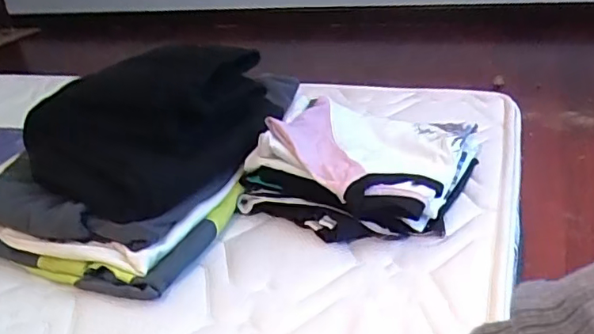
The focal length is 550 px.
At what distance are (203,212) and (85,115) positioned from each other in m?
0.178

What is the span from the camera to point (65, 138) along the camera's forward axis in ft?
2.082

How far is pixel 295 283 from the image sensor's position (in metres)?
0.593

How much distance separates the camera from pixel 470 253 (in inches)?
23.73

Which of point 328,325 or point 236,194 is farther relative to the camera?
point 236,194

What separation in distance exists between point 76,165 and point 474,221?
46.7 cm

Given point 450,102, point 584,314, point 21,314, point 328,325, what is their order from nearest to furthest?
point 584,314
point 328,325
point 21,314
point 450,102

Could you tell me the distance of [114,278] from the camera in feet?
1.926

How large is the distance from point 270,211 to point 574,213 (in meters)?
0.958

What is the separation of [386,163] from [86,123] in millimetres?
360

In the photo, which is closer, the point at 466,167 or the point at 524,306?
the point at 524,306

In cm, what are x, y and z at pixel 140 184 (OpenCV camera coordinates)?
(-17.8, 1.9, 62.2)

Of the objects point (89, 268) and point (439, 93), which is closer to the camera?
point (89, 268)

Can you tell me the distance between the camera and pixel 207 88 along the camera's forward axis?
679mm

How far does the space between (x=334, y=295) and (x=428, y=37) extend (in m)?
2.386

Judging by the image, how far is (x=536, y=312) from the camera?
27.4 centimetres

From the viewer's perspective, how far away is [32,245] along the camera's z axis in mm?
632

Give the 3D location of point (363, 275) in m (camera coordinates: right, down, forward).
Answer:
(0.073, 0.117, 0.592)

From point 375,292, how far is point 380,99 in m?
0.517

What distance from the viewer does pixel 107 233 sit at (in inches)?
23.86

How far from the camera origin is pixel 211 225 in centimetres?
67.0

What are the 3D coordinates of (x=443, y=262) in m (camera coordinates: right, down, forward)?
(0.158, 0.103, 0.590)

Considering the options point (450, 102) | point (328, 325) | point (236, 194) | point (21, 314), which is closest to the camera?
point (328, 325)
